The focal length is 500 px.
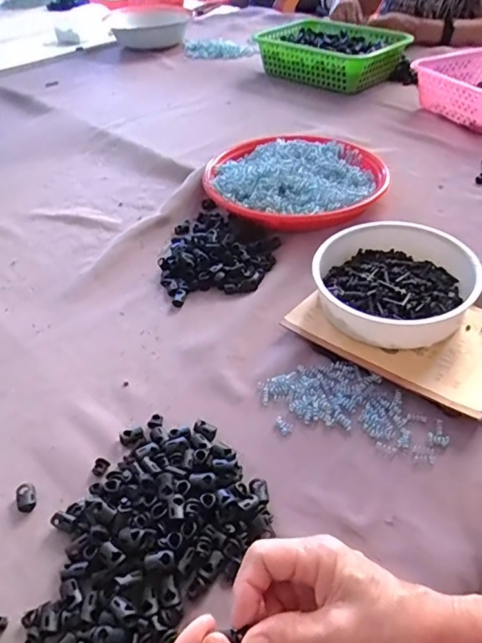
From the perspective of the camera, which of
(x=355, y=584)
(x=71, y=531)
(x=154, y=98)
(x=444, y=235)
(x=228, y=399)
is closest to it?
(x=355, y=584)

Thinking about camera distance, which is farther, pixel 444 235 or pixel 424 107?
pixel 424 107

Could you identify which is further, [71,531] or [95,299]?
[95,299]

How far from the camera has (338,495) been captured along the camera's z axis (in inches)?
15.49

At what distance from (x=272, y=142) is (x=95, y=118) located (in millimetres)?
421

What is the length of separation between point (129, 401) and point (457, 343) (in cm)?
32.4

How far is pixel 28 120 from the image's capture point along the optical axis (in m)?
1.00

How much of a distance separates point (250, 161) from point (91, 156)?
0.31 m

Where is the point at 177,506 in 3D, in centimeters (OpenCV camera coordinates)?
(-4.7, 13.5, 36.8)

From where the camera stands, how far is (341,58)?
949 mm

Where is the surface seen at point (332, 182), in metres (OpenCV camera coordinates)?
(0.123, -0.185, 0.670)

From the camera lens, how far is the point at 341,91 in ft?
3.33

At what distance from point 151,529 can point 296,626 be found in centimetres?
12.9

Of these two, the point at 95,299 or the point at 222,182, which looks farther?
the point at 222,182

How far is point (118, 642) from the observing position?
310 mm

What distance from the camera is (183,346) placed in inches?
20.56

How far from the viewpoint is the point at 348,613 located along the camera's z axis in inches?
10.30

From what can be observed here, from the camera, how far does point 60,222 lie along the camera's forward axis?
71.1cm

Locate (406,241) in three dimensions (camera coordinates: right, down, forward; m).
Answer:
(0.188, -0.090, 0.569)

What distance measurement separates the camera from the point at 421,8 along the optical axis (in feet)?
4.44

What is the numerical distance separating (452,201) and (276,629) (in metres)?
0.59

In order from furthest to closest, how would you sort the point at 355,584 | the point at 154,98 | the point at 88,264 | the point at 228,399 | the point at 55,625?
1. the point at 154,98
2. the point at 88,264
3. the point at 228,399
4. the point at 55,625
5. the point at 355,584

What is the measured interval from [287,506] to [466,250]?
327mm
